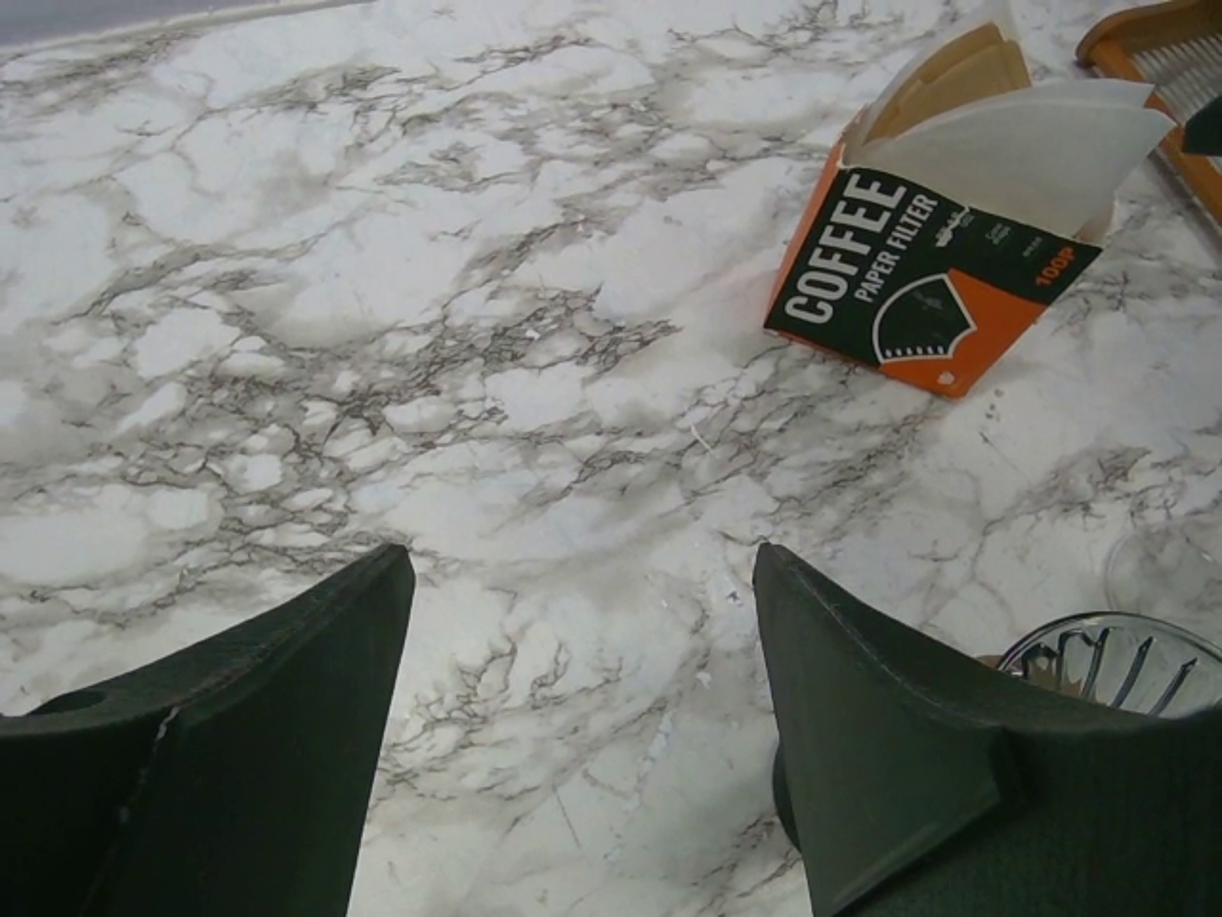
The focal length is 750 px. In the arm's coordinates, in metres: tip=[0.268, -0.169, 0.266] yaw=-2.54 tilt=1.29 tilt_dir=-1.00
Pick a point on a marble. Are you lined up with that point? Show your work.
Marble: pixel (409, 272)
Going straight down, the gripper lands at: (552, 707)
Error right in the image: about -0.099 m
Error up in the image: about 0.256 m
Image right, in the arm's axes = (cos(yaw), sin(yaw)) = (cos(-2.54), sin(-2.54)) = (-0.824, -0.566)
Image up, in the arm's axes = (-sin(yaw), cos(yaw)) = (0.566, -0.824)
Move = error right * image right + error up * image up = -0.099 * (-0.824, -0.566) + 0.256 * (0.566, -0.824) = (0.226, -0.155) m
Target = tip + move = (0.268, -0.169) + (0.226, -0.155) = (0.494, -0.324) m
Length of the move = sqrt(0.226^2 + (-0.155)^2) = 0.274 m
Lined up (within 0.02 m)? 0.274 >= 0.02, so no
